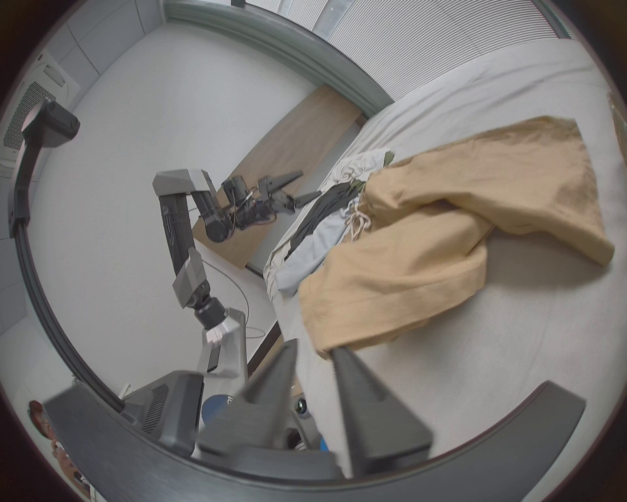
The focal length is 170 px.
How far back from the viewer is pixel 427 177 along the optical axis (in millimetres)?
242

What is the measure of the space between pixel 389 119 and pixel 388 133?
0.775 feet

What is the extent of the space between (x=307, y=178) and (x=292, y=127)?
379mm

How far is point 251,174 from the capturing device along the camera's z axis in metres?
0.941

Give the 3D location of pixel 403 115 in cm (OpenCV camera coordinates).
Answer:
(40.1, -60.1, 56.1)

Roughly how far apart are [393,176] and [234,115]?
1176mm

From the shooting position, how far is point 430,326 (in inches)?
5.97

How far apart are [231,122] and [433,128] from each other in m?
1.162

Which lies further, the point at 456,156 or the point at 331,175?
the point at 331,175

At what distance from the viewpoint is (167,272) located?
908mm

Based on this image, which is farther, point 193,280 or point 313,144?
point 313,144

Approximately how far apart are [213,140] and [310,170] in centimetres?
67.4

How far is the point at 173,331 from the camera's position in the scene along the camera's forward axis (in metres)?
0.942

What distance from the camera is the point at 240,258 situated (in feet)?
3.131

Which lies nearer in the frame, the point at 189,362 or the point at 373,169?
the point at 373,169

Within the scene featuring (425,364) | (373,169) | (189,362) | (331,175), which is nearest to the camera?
(425,364)

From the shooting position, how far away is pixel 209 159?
88.3cm

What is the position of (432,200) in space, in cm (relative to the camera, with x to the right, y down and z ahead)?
(14.6, -6.3, 17.3)

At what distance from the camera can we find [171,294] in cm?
92.7

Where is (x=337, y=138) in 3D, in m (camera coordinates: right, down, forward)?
(0.181, -0.811, 1.064)

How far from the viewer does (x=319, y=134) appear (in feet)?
3.359

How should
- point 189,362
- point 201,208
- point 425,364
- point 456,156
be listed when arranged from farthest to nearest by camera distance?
point 189,362 → point 201,208 → point 456,156 → point 425,364

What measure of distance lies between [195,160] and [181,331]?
3.882ft
